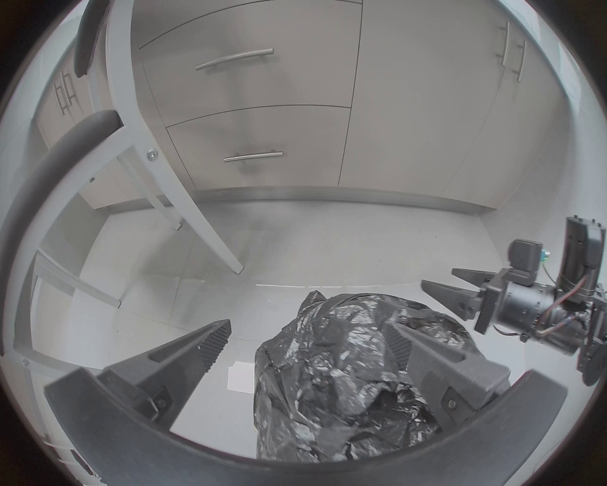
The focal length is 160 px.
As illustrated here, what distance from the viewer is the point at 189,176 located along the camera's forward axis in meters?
0.42

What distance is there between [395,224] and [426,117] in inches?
14.18

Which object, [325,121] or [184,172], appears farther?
[184,172]

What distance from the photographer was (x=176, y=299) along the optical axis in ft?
1.28

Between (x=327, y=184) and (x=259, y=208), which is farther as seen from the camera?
(x=259, y=208)

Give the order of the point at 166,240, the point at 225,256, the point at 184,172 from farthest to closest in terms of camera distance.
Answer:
1. the point at 166,240
2. the point at 184,172
3. the point at 225,256

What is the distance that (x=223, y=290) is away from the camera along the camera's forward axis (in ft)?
1.36

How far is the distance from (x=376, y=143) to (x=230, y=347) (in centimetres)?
61.3

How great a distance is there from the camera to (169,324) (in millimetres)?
349

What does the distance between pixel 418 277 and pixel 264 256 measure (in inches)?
18.62

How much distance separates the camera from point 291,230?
1.713ft

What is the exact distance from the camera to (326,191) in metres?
0.56

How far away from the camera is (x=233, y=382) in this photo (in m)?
0.29

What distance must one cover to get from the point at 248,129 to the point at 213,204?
37.1 centimetres

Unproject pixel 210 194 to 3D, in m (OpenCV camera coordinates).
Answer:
(-0.362, -0.187, 0.571)

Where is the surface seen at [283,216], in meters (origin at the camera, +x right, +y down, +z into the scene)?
(-0.068, -0.090, 0.555)

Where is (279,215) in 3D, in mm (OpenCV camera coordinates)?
(-81, -93, 557)

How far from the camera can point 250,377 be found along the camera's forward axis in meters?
0.30

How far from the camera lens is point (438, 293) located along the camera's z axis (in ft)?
0.46

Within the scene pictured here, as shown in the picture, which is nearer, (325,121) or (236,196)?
(325,121)

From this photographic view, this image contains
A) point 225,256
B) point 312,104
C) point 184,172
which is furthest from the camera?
point 184,172

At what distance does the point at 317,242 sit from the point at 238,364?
394 millimetres

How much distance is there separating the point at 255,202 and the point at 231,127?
300 millimetres
